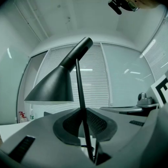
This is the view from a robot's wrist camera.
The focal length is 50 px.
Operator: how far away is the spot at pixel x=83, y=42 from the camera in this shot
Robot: 0.137 m
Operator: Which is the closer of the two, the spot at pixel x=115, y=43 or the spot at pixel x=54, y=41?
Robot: the spot at pixel x=115, y=43
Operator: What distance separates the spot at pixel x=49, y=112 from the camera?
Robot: 0.527 m
